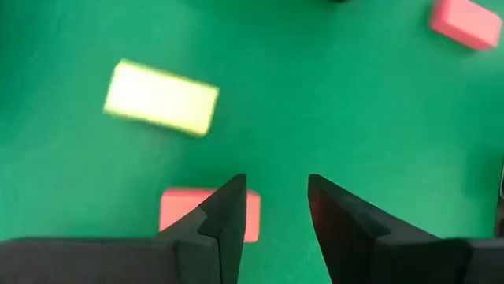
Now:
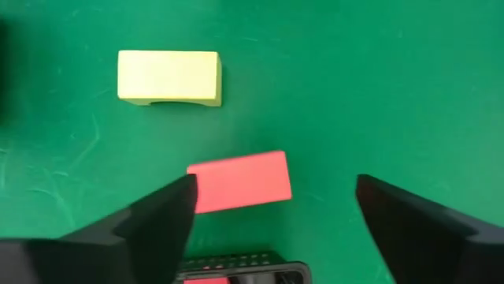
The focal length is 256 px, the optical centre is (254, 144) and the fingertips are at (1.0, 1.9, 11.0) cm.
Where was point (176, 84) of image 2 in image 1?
[169, 110]
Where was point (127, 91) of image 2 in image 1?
[117, 105]
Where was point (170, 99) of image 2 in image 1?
[160, 123]
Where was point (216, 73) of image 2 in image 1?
[211, 109]
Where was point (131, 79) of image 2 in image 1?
[125, 94]
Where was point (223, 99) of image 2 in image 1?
[208, 132]
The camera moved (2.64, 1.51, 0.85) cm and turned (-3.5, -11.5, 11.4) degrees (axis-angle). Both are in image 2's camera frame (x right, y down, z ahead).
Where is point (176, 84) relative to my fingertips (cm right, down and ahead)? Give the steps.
Same point in image 1: (169, 110)
Lens distortion: small
With the camera's turn undone = (169, 110) rotated by (3.5, 11.5, -11.4) degrees = (216, 108)
Parallax in x = 216 - 176 = 40 px
Pixels from centre = 216 - 254 = -38 px
Depth = (focal length · move right - pixels from centre · move ahead) / parallax = (256 · 2.64 - (-38) · 0.85) / 40 = (675.84 - (-32.3)) / 40 = 708.14 / 40 = 17.7 cm
Right of the camera = (x - centre x) · depth / focal length = (176 - 254) · 17.7 / 256 = -5.4 cm
Down from the camera = (y - centre y) · depth / focal length = (84 - 144) · 17.7 / 256 = -4.1 cm
Offset = (right, down, depth) - fingertips = (-5.4, -4.1, 17.7) - (1.0, 1.9, 11.0) = (-6.4, -6.0, 6.7) cm
Between the fingers? no
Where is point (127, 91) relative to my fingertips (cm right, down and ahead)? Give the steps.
Same point in image 1: (117, 105)
Lens distortion: small
With the camera's turn undone = (117, 105) rotated by (3.5, 11.5, -11.4) degrees = (170, 114)
Parallax in x = 170 - 127 = 43 px
Pixels from centre = 170 - 254 = -84 px
Depth = (focal length · move right - pixels from centre · move ahead) / parallax = (256 · 2.64 - (-84) · 0.85) / 43 = (675.84 - (-71.4)) / 43 = 747.24 / 43 = 17.4 cm
Right of the camera = (x - centre x) · depth / focal length = (127 - 254) · 17.4 / 256 = -8.6 cm
Down from the camera = (y - centre y) · depth / focal length = (91 - 144) · 17.4 / 256 = -3.6 cm
Offset = (right, down, depth) - fingertips = (-8.6, -3.6, 17.4) - (1.0, 1.9, 11.0) = (-9.6, -5.5, 6.4) cm
Between the fingers? no
